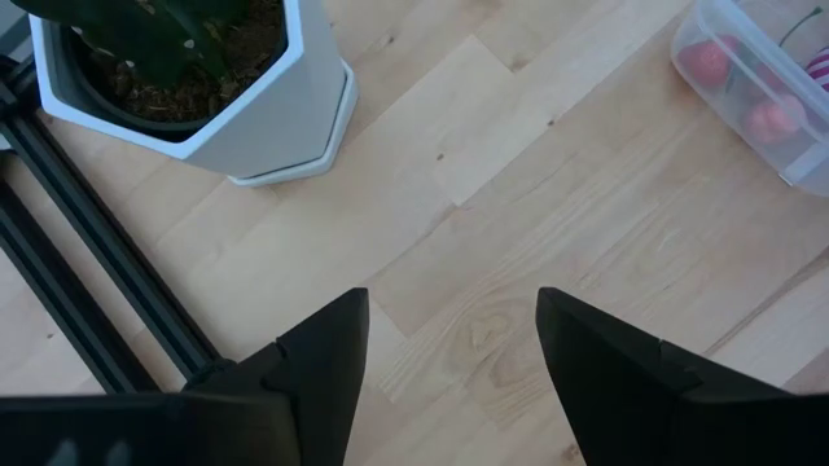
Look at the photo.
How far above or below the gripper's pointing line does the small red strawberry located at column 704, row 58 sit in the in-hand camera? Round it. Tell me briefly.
7 cm up in the wrist view.

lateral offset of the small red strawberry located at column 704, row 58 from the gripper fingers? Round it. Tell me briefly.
Probably 17 cm right.

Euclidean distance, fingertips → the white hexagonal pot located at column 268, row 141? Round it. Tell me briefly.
Around 17 cm, I'd say.

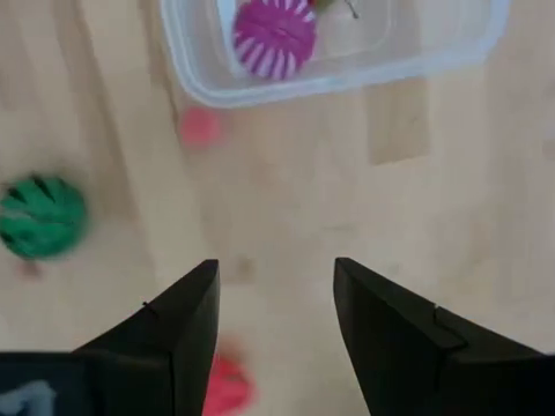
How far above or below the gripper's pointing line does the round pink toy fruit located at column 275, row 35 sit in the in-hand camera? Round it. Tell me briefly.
8 cm up in the wrist view.

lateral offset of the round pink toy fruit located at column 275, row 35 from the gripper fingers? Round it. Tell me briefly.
Probably 1 cm right.

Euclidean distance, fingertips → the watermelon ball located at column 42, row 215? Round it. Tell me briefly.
Around 19 cm, I'd say.

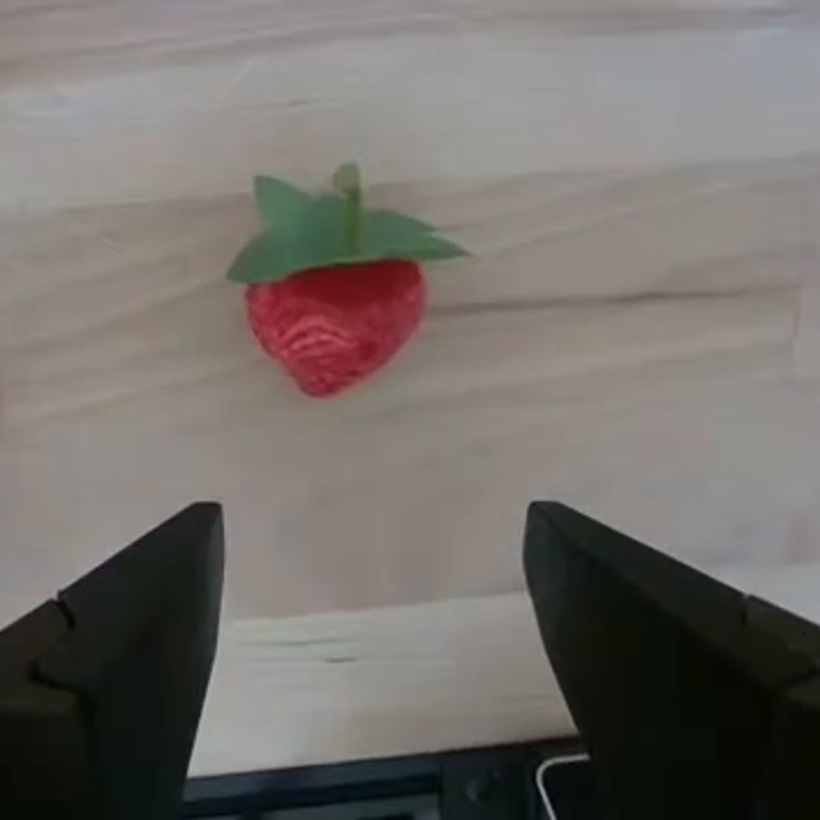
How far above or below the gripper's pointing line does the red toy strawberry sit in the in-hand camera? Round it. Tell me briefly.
4 cm up in the wrist view.

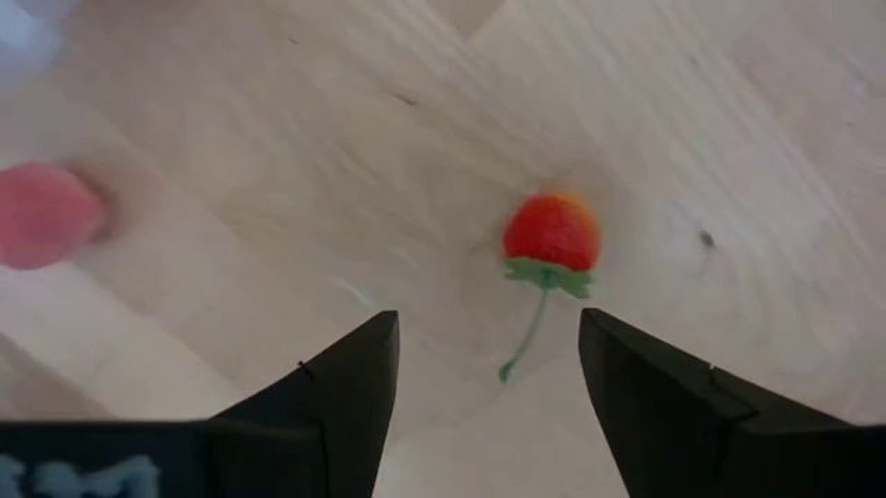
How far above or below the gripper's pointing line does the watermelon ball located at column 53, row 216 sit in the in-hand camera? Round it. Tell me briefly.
2 cm up in the wrist view.

